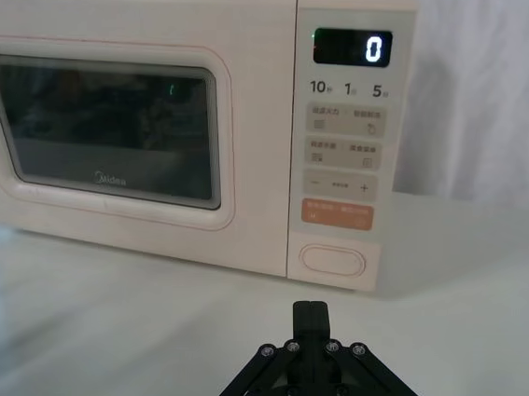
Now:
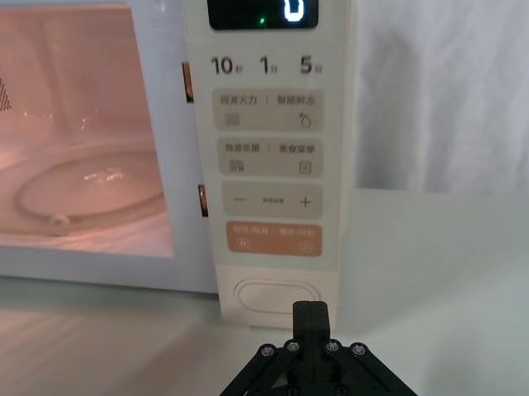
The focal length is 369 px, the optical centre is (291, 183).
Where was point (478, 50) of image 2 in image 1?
[508, 79]
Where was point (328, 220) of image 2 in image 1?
[379, 203]
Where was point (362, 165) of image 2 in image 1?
[396, 171]
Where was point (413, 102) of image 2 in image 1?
[447, 119]
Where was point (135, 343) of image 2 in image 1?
[218, 287]
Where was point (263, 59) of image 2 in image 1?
[347, 84]
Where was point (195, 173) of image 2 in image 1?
[285, 161]
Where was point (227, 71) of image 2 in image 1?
[320, 90]
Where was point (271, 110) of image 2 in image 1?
[348, 120]
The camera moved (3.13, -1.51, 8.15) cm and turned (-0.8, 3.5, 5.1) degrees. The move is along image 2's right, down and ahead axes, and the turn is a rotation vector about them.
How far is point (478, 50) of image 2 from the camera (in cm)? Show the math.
In image 1: (508, 79)
Lens distortion: small
With the camera's turn undone = (508, 79) rotated by (0.8, -3.5, -5.1) degrees = (470, 59)
Disparity in y = 59 - 50 = 9 px, too small to triangulate
Estimated depth ≈ 46.8 cm
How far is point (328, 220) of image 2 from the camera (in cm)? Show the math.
In image 1: (379, 203)
Lens distortion: small
With the camera's turn undone = (379, 203) rotated by (0.8, -3.5, -5.1) degrees = (357, 191)
Disparity in x = 357 - 328 = 29 px
Pixels from centre = 357 - 291 = 66 px
Depth = (focal length * move right - pixels from centre * move ahead) / disparity = (369 * 3.13 - 66 * 8.15) / 29 = (1154.97 - 537.9) / 29 = 617.07 / 29 = 21.3 cm
